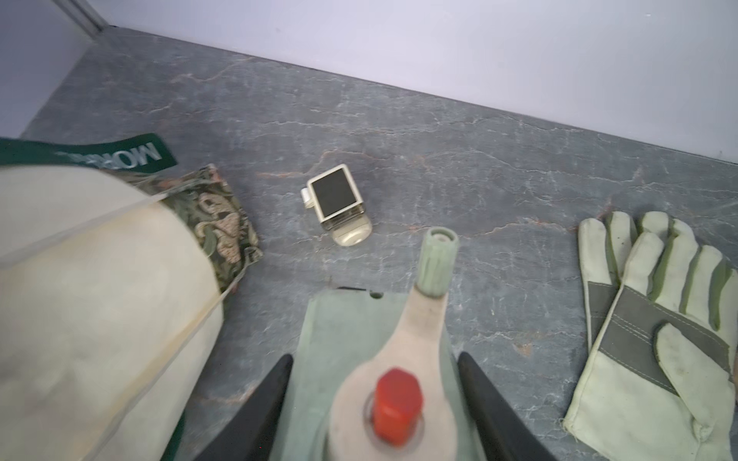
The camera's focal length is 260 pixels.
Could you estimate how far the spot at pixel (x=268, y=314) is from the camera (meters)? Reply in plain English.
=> The spot at pixel (x=268, y=314) is at a depth of 0.316 m.
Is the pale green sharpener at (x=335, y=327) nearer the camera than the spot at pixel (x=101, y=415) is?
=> yes
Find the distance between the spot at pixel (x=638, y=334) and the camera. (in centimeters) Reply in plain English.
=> From the lens, the spot at pixel (x=638, y=334) is about 28.6 cm away.
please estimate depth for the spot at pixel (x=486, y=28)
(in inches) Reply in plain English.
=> From where the picture was taken, the spot at pixel (x=486, y=28) is about 11.7 in away.
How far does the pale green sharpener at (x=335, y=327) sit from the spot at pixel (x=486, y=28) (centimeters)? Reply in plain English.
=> The spot at pixel (x=486, y=28) and the pale green sharpener at (x=335, y=327) sit about 35.4 cm from each other.
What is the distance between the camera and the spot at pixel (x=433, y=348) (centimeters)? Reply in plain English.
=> The z-distance from the camera to the spot at pixel (x=433, y=348) is 7.2 cm.
